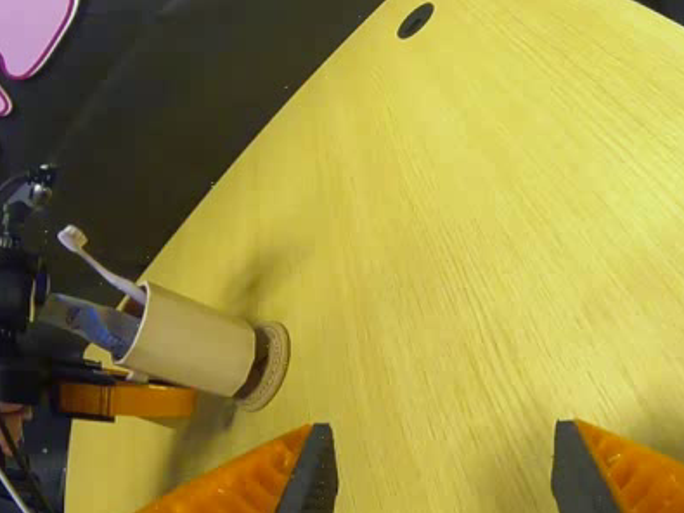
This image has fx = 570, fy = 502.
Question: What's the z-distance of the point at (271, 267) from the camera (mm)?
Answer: About 551 mm

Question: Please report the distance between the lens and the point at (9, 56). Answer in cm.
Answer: About 59.0 cm

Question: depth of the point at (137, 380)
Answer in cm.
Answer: About 46.0 cm

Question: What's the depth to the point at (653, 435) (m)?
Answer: About 0.196 m

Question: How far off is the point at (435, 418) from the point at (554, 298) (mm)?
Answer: About 101 mm

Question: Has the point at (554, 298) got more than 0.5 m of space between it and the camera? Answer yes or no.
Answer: No

